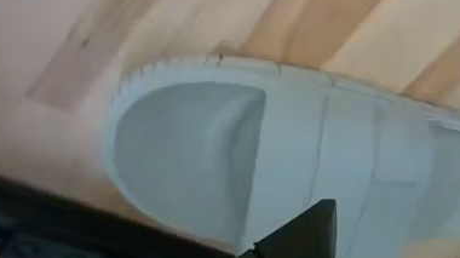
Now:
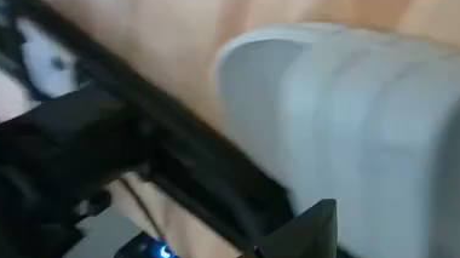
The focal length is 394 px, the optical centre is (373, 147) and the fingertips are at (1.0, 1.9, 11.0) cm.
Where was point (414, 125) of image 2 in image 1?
[408, 162]
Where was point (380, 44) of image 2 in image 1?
[334, 87]
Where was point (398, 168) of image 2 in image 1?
[398, 198]
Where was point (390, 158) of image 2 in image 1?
[391, 191]
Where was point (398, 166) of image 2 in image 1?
[398, 197]
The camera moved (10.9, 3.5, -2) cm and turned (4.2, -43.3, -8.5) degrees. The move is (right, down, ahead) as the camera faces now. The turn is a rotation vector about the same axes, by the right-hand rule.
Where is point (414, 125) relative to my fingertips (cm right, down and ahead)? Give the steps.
In image 1: (408, 162)
Lens distortion: small
With the camera's turn undone = (408, 162) rotated by (-4.2, 43.3, 8.5) degrees = (809, 246)
Parallax in x = 809 − 414 = 395 px
Pixels from centre = 809 − 373 = 436 px
Depth = (focal length × move right − pixels from centre × move ahead) ÷ parallax = (394 × 10.9 − 436 × (-2)) ÷ 395 = (4294.6 − (-872)) ÷ 395 = 5166.6 ÷ 395 = 13.1 cm
Right of the camera = (x − centre x) × depth ÷ focal length = (414 − 373) × 13.1 ÷ 394 = 1.4 cm
Down from the camera = (y − centre y) × depth ÷ focal length = (125 − 147) × 13.1 ÷ 394 = -0.7 cm
From the fingertips = (right, down, depth) − fingertips = (1.4, -0.7, 13.1) − (1.0, 1.9, 11.0) = (0.4, -2.6, 2.1) cm
Between the fingers? no
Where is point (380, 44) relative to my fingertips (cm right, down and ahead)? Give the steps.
In image 1: (334, 87)
Lens distortion: small
With the camera's turn undone = (334, 87) rotated by (-4.2, 43.3, 8.5) degrees = (685, 126)
Parallax in x = 685 − 380 = 305 px
Pixels from centre = 685 − 373 = 312 px
Depth = (focal length × move right − pixels from centre × move ahead) ÷ parallax = (394 × 10.9 − 312 × (-2)) ÷ 305 = (4294.6 − (-624)) ÷ 305 = 4918.6 ÷ 305 = 16.1 cm
Right of the camera = (x − centre x) × depth ÷ focal length = (380 − 373) × 16.1 ÷ 394 = 0.3 cm
Down from the camera = (y − centre y) × depth ÷ focal length = (44 − 147) × 16.1 ÷ 394 = -4.2 cm
From the fingertips = (right, down, depth) − fingertips = (0.3, -4.2, 16.1) − (1.0, 1.9, 11.0) = (-0.7, -6.1, 5.1) cm
Between the fingers? no
